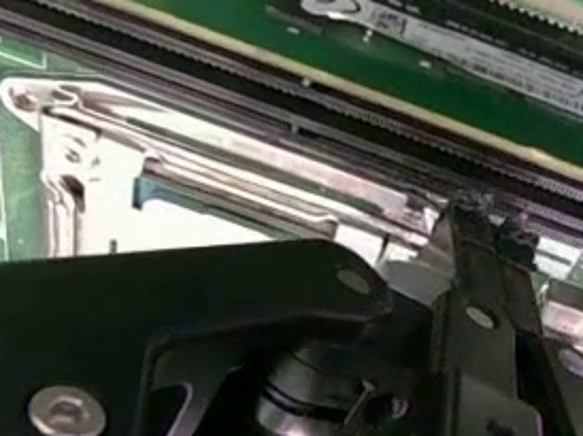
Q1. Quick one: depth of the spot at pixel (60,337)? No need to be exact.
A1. 3in

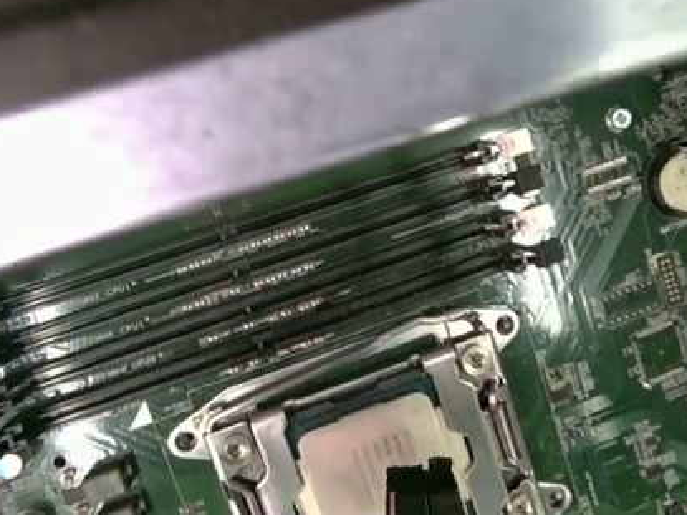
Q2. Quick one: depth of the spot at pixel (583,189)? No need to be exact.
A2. 7in

